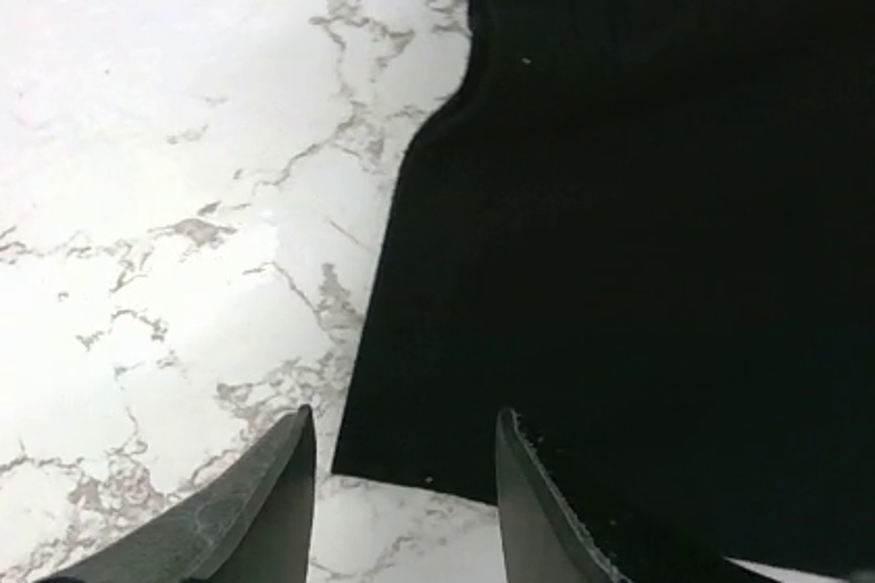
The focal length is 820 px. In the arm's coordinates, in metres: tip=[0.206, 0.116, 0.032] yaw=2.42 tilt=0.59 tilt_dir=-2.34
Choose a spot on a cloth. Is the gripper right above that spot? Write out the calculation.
Cloth: pixel (751, 203)
Going straight down, the gripper lands at: (400, 397)
Error right in the picture ≈ 0.070 m
Error up in the picture ≈ 0.040 m
Picture right, in the arm's axes = (cos(yaw), sin(yaw)) = (cos(2.42), sin(2.42)) = (-0.751, 0.661)
Picture up, in the arm's axes = (-sin(yaw), cos(yaw)) = (-0.661, -0.751)
Move = error right × picture right + error up × picture up = 0.070 × (-0.751, 0.661) + 0.040 × (-0.661, -0.751) = (-0.079, 0.016) m
New position = tip + move = (0.206, 0.116) + (-0.079, 0.016) = (0.127, 0.132) m
Length of the move = √((-0.079)² + 0.016²) = 0.081 m
Lined up (within 0.02 m)? 0.081 ≥ 0.02, so no
